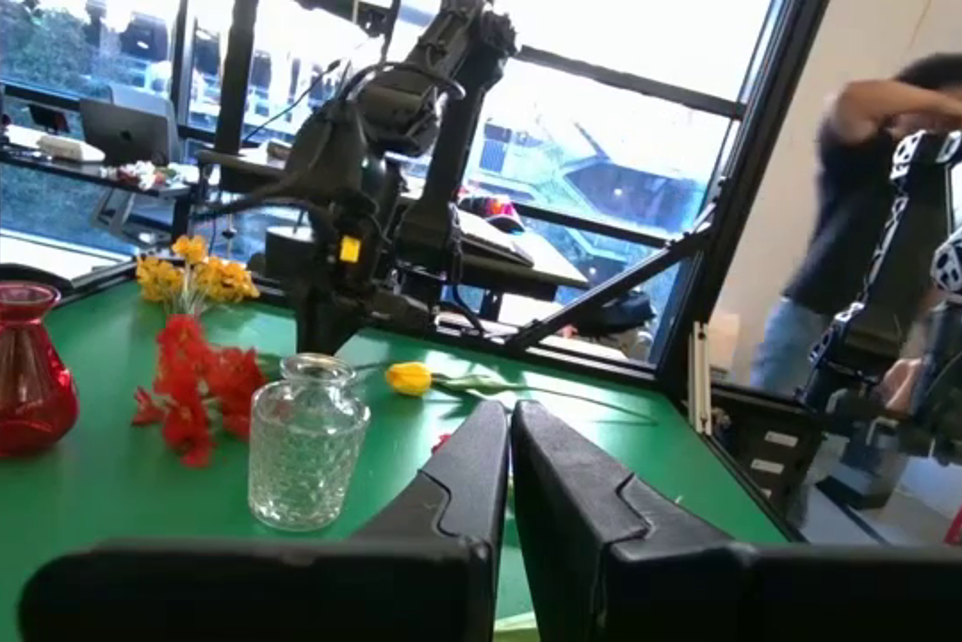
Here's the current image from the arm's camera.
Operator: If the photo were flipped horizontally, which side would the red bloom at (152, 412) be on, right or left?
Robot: right
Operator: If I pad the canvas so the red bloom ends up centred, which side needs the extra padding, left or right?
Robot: left
